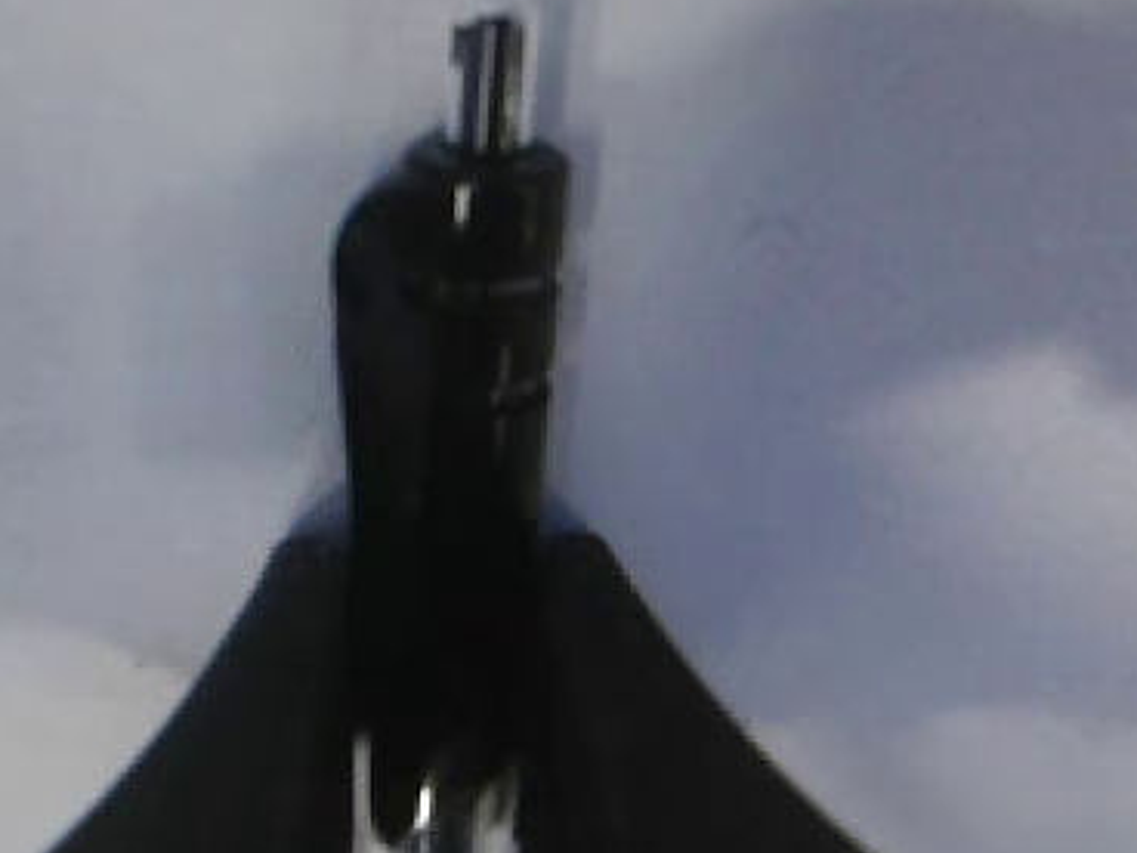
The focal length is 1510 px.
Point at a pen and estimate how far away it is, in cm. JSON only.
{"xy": [449, 251], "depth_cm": 10.0}
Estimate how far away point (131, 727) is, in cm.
12.7
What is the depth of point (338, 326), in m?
0.107
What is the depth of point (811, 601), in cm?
11.9
